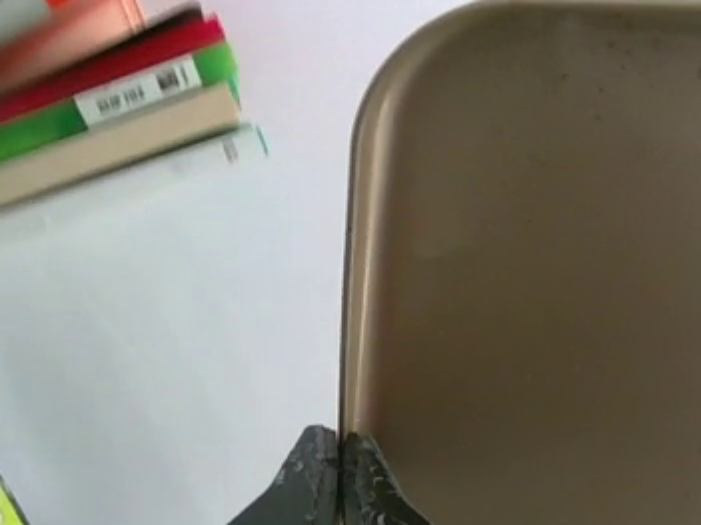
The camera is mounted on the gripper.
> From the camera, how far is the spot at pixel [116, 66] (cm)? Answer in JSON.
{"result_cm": 45.6}
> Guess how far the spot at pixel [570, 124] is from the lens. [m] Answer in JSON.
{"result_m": 0.125}
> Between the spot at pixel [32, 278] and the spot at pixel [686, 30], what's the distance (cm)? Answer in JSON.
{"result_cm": 68.5}
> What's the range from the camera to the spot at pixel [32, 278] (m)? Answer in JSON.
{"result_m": 0.715}
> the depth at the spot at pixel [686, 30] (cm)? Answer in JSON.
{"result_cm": 12.6}
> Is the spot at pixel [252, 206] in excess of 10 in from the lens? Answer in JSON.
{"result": true}
